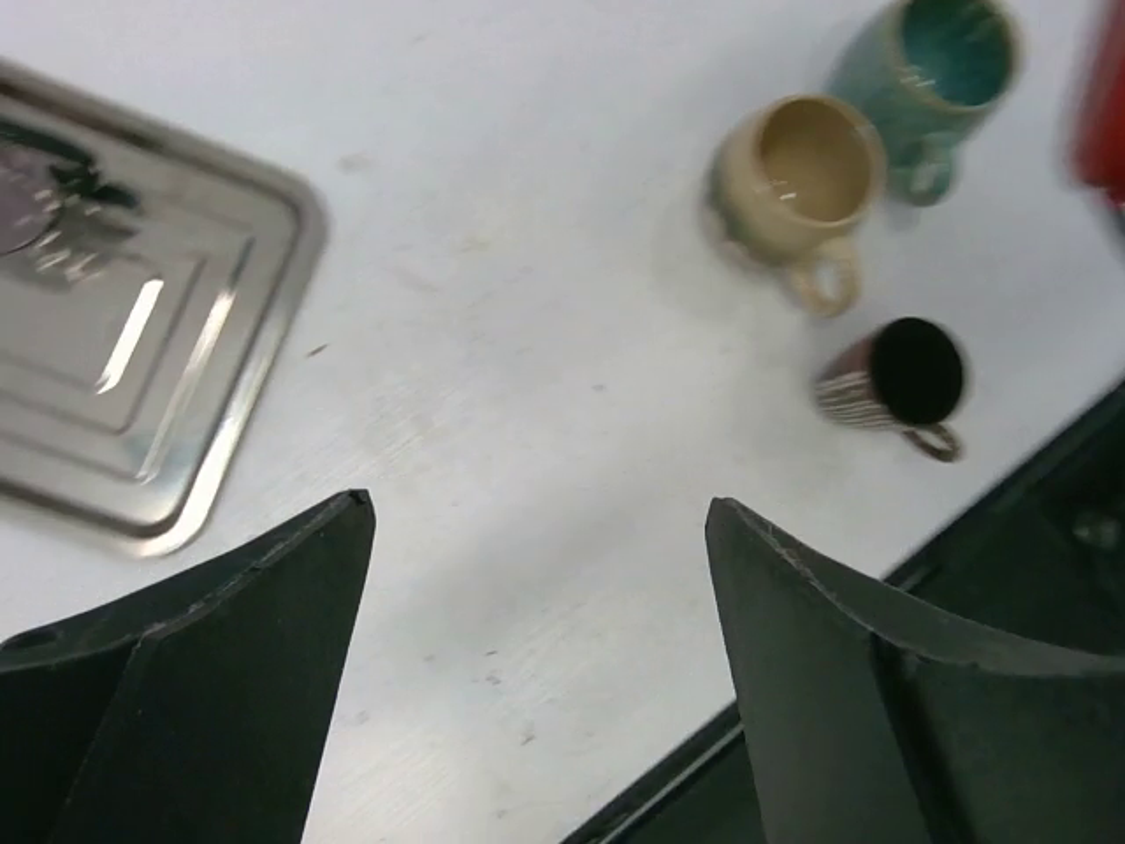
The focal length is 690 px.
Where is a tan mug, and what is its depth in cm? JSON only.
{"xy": [798, 174], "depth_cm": 47.6}
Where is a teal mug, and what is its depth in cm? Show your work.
Location: (932, 65)
Opposite edges: (853, 43), (983, 120)
Size in the image = √((983 - 853)² + (120 - 43)²) = 151 px
Real size ≈ 9.9 cm
Depth = focal length · real size / size in the image = 690 · 9.9 / 151 = 45.2 cm
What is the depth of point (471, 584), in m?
0.440
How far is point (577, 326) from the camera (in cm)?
46.8
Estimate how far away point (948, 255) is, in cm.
51.2
